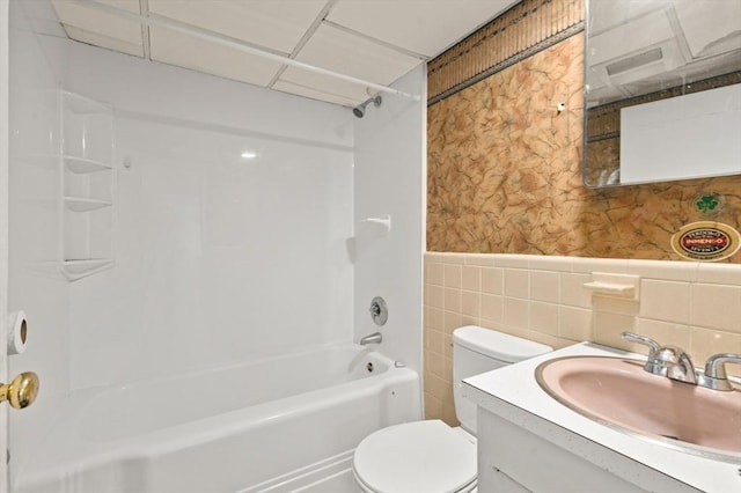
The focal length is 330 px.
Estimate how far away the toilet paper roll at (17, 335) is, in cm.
60.3
